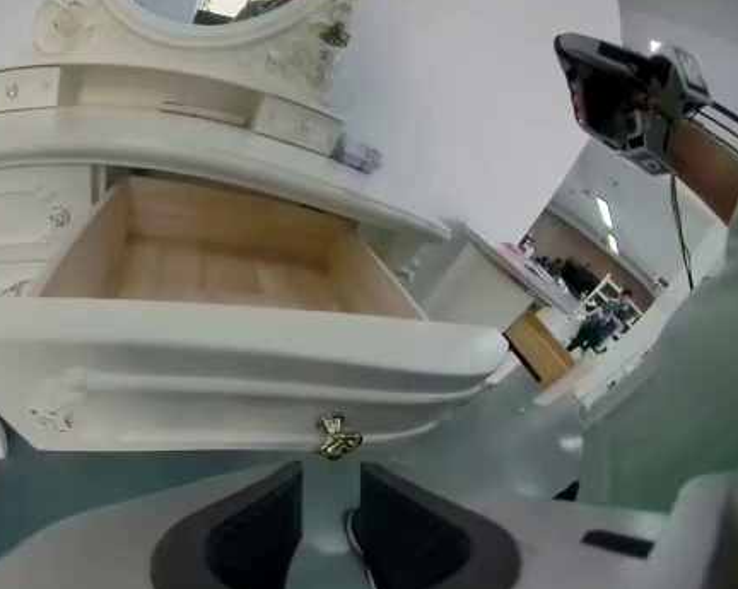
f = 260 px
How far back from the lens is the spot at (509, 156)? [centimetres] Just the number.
101.7
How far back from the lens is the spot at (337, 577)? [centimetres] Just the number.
44.6
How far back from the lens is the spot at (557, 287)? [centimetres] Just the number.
101.0
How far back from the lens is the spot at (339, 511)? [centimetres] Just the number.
61.1
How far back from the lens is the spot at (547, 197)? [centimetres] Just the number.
133.5
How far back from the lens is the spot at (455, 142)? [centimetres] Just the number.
86.4
